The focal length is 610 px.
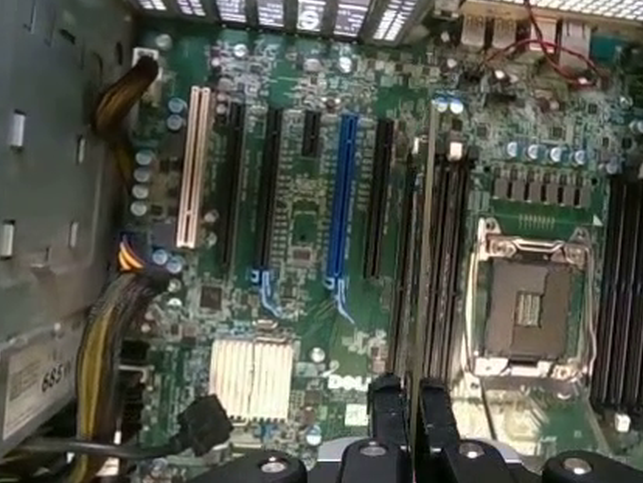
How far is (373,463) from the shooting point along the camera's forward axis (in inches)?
4.24

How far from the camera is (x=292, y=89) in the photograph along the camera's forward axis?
13.53 inches

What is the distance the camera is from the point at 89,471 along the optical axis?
0.271 metres

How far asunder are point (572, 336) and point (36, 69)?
1.009 ft

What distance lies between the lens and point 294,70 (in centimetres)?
34.3

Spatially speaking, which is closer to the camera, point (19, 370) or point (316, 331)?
point (19, 370)

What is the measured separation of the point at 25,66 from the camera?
21.7 cm

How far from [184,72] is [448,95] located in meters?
0.149

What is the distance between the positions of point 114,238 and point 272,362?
110 millimetres

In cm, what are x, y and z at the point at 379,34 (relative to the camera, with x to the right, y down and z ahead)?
(3.1, -11.1, 32.4)

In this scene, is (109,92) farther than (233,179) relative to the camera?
No

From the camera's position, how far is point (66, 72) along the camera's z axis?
0.832 ft

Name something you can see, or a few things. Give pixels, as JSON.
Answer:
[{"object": "ram", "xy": [418, 238]}]

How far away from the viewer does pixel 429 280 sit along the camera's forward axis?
0.349 metres

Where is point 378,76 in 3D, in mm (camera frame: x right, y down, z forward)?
(33, -94, 346)

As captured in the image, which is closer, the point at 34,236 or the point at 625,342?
the point at 34,236

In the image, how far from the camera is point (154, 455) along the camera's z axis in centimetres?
27.3

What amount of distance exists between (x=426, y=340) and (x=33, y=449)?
0.661 ft
